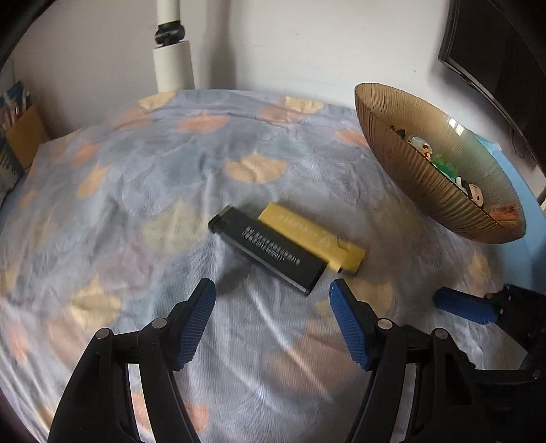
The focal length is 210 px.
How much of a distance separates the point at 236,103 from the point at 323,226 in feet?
0.572

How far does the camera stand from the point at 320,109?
0.246 m

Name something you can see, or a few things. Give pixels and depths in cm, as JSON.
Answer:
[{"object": "bowl", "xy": [403, 177], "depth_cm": 13.8}, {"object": "yellow lighter", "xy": [312, 240], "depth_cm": 13.5}, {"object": "black lighter", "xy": [270, 250], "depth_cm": 12.7}, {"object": "cloth", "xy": [143, 191], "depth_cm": 15.4}]

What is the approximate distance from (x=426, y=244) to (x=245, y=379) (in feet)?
0.580

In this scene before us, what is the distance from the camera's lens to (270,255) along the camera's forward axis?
12.6 centimetres

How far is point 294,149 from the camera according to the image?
0.206m

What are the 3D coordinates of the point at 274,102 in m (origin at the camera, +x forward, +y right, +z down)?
(0.228, 0.005, -0.156)

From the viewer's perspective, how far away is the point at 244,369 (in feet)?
0.315

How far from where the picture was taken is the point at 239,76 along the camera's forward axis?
0.822ft

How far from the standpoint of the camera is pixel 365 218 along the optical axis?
0.522 ft

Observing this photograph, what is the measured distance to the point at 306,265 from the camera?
0.405 feet

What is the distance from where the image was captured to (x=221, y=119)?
205 mm

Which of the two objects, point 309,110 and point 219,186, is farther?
point 309,110

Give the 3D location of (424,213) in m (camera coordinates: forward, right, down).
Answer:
(0.170, 0.155, -0.015)

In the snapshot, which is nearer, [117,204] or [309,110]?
[117,204]

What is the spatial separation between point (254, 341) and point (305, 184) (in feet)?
0.430

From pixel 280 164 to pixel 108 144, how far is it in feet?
0.696

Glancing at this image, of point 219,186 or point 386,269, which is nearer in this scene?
point 386,269
